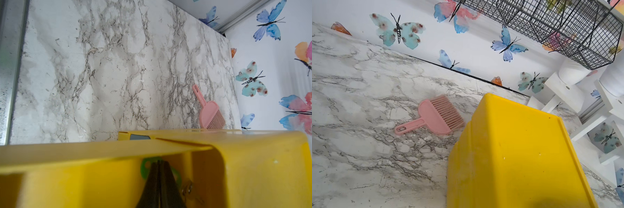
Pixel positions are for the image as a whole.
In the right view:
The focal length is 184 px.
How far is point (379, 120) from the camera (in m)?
0.441
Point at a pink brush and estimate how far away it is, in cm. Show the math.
Pixel: (433, 117)
Edges: (400, 135), (455, 107)
Span in pixels = sqrt((455 - 400)^2 + (135 - 107)^2) = 62 px
Actual span ≈ 17.6 cm
Depth = focal length * actual span / span in pixels = 184 * 17.6 / 62 = 52.2 cm
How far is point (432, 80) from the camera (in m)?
0.601
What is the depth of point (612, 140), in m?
0.845
